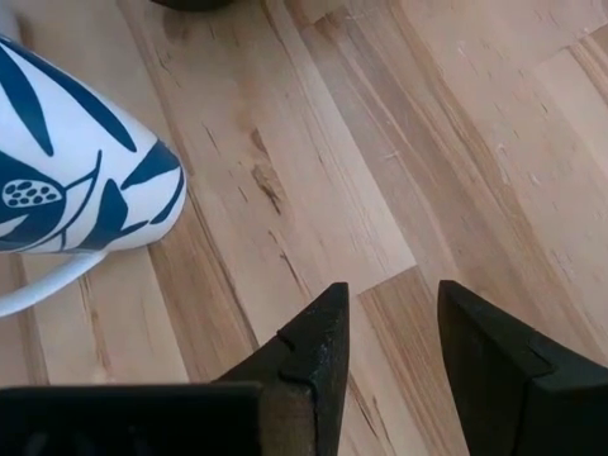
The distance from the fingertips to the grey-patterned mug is 13 cm.
